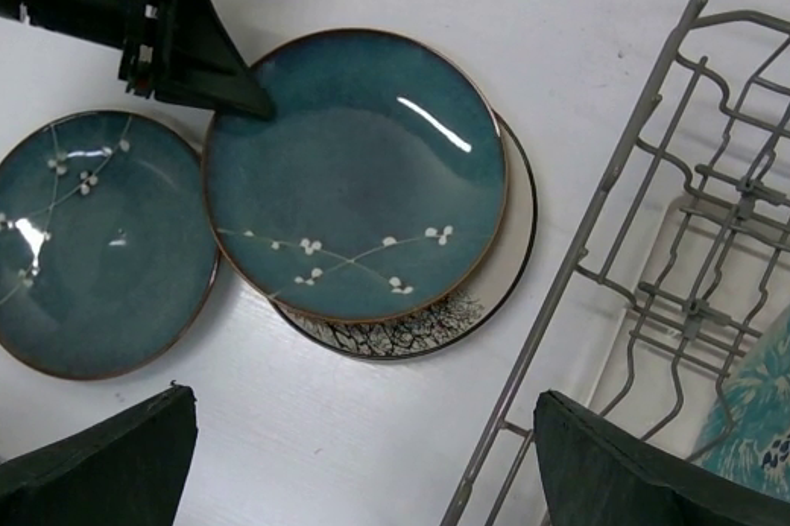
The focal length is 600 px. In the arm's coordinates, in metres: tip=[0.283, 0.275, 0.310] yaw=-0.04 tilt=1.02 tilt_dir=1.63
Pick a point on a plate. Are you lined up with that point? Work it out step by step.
Plate: pixel (357, 205)
Spot straight below the gripper: (438, 409)
Offset right in the picture ≈ -0.057 m
Offset up in the picture ≈ 0.146 m
Picture right, in the arm's axes = (cos(yaw), sin(yaw)) = (cos(-0.04), sin(-0.04)) = (0.999, -0.040)
Picture up, in the arm's axes = (-sin(yaw), cos(yaw)) = (0.040, 0.999)
Move = offset right * picture right + offset up * picture up = -0.057 * (0.999, -0.040) + 0.146 * (0.040, 0.999) = (-0.051, 0.148) m
Target = tip + move = (0.283, 0.275) + (-0.051, 0.148) = (0.232, 0.423) m
Distance to move = sqrt((-0.051)^2 + 0.148^2) = 0.157 m
Lined up (within 0.02 m)? 0.157 >= 0.02, so no
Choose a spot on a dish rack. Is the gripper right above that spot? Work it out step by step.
Dish rack: pixel (725, 202)
Spot straight below the gripper: (438, 409)
Offset right in the picture ≈ 0.185 m
Offset up in the picture ≈ 0.130 m
Picture right, in the arm's axes = (cos(yaw), sin(yaw)) = (cos(-0.04), sin(-0.04)) = (0.999, -0.040)
Picture up, in the arm's axes = (-sin(yaw), cos(yaw)) = (0.040, 0.999)
Move = offset right * picture right + offset up * picture up = 0.185 * (0.999, -0.040) + 0.130 * (0.040, 0.999) = (0.190, 0.122) m
Target = tip + move = (0.283, 0.275) + (0.190, 0.122) = (0.473, 0.397) m
Distance to move = sqrt(0.190^2 + 0.122^2) = 0.226 m
Lined up (within 0.02 m)? 0.226 >= 0.02, so no
